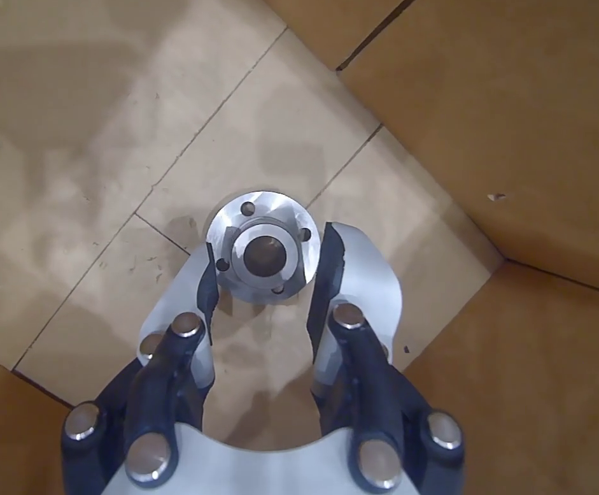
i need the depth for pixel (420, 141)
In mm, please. 141 mm
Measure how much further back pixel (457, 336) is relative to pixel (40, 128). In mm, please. 52 mm
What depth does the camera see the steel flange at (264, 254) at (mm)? 138 mm
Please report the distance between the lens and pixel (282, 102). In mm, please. 141 mm
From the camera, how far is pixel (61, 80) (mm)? 120 mm
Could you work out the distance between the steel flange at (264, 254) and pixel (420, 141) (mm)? 87 mm
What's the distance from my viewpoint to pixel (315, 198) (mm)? 156 mm
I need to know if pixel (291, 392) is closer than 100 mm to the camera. No
